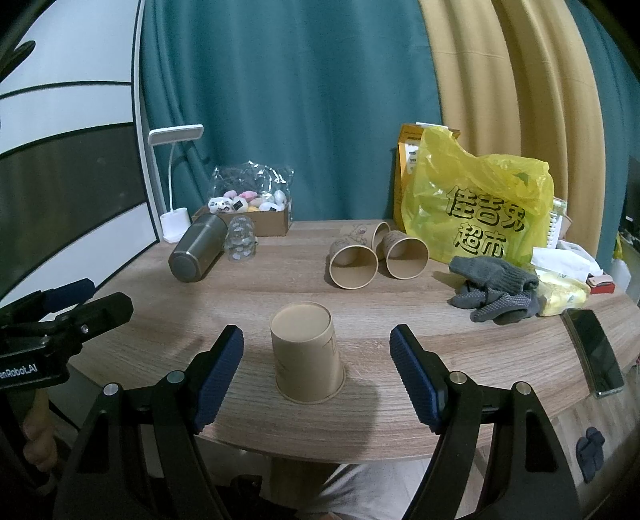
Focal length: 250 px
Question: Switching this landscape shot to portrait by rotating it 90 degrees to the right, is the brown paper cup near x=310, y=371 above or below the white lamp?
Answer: below

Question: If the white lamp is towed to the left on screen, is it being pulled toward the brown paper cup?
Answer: no

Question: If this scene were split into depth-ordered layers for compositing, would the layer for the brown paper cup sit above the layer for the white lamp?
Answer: yes

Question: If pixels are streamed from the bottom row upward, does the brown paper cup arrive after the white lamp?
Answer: no

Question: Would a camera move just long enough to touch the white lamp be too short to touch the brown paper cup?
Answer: no

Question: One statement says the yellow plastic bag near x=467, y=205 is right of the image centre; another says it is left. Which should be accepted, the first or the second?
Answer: the first

